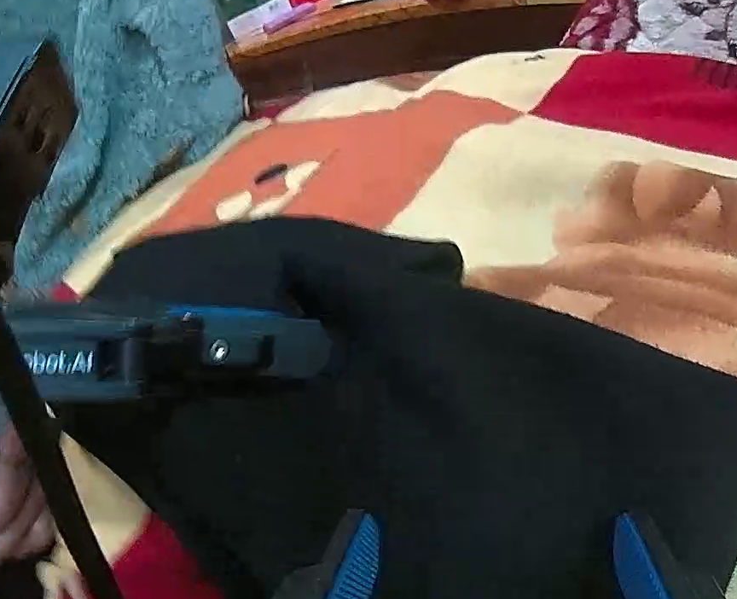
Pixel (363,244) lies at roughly 23.8 cm from the camera.
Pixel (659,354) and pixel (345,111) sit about 39.4 cm from each other.
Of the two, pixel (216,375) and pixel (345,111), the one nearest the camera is pixel (216,375).
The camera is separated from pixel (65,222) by 48.0 cm.
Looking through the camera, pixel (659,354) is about 12.3 cm away.
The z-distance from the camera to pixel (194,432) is 18.1 cm.
